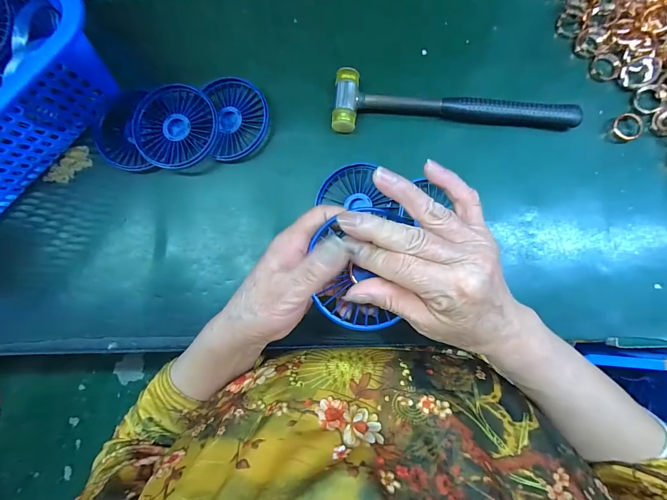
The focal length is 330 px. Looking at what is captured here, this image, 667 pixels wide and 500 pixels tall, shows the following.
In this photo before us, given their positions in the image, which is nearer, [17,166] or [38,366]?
[17,166]

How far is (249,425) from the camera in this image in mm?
230

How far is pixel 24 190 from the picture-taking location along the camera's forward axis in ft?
1.20

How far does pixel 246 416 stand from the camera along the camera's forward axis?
0.23 meters

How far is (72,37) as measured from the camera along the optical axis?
0.934 feet

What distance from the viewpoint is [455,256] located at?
0.661 ft

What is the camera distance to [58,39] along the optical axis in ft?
0.90

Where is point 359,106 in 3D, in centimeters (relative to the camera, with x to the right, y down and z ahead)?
(2.6, -14.7, 34.3)

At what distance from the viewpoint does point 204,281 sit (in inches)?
13.91

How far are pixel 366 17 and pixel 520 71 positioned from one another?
0.17 m

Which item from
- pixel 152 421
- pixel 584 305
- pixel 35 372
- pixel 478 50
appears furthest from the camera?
pixel 35 372

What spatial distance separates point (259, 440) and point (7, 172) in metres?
0.38

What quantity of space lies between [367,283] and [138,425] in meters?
0.24

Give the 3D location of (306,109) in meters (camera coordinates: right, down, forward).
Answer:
(-0.029, -0.152, 0.361)

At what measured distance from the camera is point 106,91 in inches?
13.92

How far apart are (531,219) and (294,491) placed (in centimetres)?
31.2

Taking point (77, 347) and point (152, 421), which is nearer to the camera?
point (152, 421)

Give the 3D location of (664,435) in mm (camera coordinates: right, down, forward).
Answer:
(254, 142, 256)

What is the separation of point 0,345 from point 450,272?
0.44 meters

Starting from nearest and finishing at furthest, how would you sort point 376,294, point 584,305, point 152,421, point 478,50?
point 376,294
point 152,421
point 584,305
point 478,50

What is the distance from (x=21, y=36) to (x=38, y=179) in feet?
0.47

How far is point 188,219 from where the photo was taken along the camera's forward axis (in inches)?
14.15

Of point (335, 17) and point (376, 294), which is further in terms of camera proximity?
point (335, 17)
